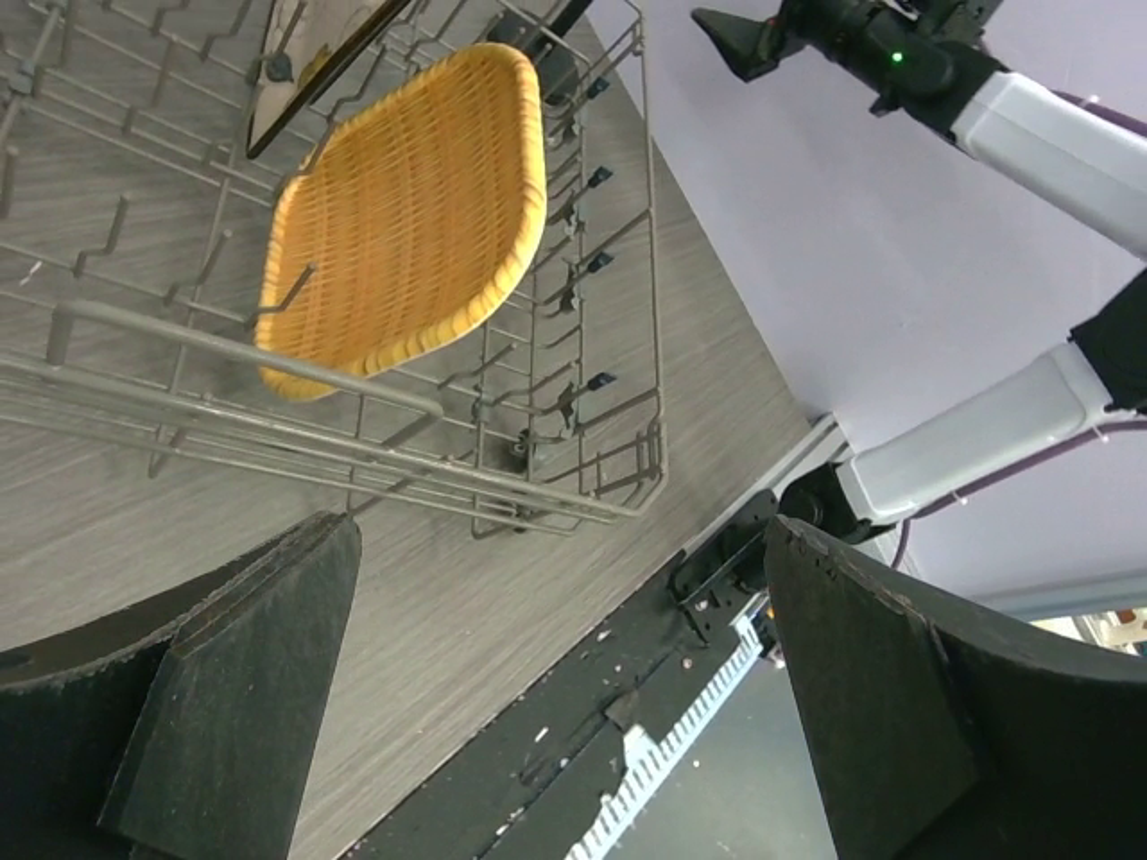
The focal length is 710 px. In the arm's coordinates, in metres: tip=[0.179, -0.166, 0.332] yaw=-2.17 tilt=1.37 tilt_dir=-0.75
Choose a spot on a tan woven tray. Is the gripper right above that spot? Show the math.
Tan woven tray: at (413, 206)
Where the gripper would land: (208, 666)
Error right in the image ~ 0.032 m
Error up in the image ~ 0.244 m
Image right, in the arm's axes = (cos(yaw), sin(yaw)) = (cos(-2.17), sin(-2.17)) = (-0.564, -0.826)
Image up, in the arm's axes = (-sin(yaw), cos(yaw)) = (0.826, -0.564)
Move = error right * image right + error up * image up = 0.032 * (-0.564, -0.826) + 0.244 * (0.826, -0.564) = (0.183, -0.164) m
New position = tip + move = (0.179, -0.166) + (0.183, -0.164) = (0.362, -0.330) m
Distance to move = sqrt(0.183**2 + (-0.164)**2) = 0.246 m
Lined up (within 0.02 m)? 0.246 >= 0.02, so no
